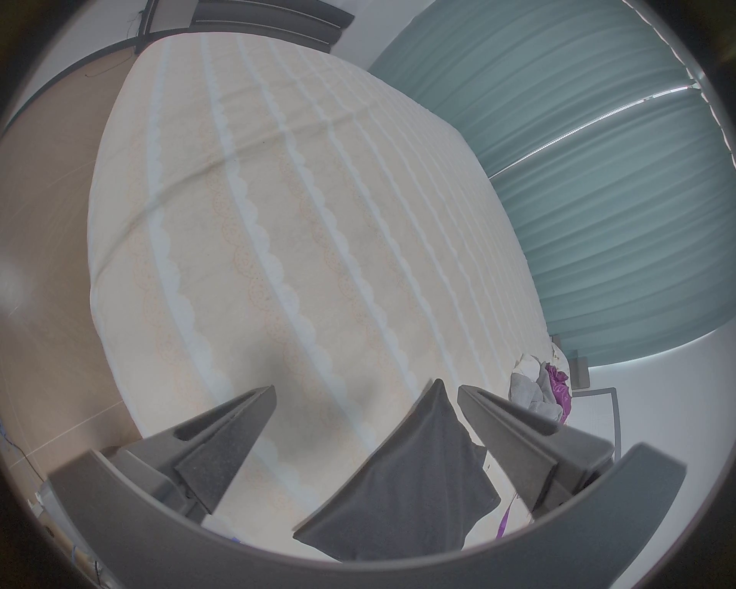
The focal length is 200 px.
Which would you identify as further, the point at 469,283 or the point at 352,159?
the point at 469,283

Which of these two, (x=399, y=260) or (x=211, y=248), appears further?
(x=399, y=260)

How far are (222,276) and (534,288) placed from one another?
1.348 m

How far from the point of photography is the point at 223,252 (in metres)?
0.133

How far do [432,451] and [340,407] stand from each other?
13.7cm

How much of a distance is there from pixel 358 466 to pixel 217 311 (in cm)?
18.0

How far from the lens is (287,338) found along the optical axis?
0.148 meters

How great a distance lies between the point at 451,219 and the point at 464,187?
256 mm

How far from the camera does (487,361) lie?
336 millimetres

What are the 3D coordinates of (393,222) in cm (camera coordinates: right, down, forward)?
(3.7, -10.1, 26.5)

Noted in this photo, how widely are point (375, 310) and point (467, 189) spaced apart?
587 mm

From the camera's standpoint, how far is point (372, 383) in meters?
0.183

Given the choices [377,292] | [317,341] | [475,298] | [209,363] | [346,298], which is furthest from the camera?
[475,298]

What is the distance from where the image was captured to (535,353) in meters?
0.620

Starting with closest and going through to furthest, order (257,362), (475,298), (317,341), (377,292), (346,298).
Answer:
1. (257,362)
2. (317,341)
3. (346,298)
4. (377,292)
5. (475,298)

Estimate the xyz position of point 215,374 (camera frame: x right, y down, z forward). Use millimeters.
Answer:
(-104, 54, 110)

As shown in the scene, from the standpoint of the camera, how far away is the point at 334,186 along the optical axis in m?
0.217

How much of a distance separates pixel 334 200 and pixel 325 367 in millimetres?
176

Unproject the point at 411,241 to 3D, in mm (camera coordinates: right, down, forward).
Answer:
(63, -77, 277)

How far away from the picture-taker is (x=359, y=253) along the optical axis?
8.46 inches

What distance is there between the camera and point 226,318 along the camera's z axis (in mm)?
124

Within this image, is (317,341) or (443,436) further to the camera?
(443,436)

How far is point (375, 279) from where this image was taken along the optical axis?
219 mm
